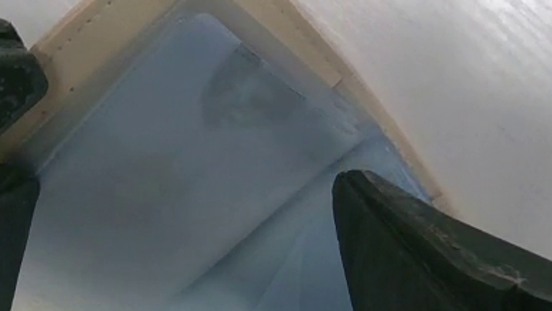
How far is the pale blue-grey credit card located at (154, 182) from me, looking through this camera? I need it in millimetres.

Approximately 153 mm.

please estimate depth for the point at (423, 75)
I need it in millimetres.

Approximately 161 mm.

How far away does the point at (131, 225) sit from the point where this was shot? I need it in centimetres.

Approximately 16.1 cm.

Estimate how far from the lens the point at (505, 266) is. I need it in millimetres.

Approximately 93 mm.

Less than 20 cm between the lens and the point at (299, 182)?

Yes.

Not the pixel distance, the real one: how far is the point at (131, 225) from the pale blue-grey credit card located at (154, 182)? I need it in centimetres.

Approximately 1.6 cm.

